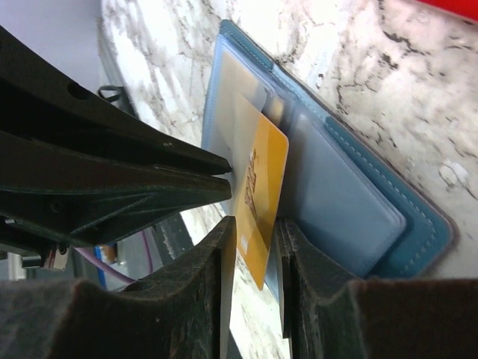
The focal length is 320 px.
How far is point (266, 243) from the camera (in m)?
0.155
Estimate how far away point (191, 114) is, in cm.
24.7
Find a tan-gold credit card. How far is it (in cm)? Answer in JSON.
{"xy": [257, 191], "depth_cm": 15.2}
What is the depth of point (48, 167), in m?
0.120
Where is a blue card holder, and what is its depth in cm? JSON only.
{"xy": [387, 247], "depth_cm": 10.5}
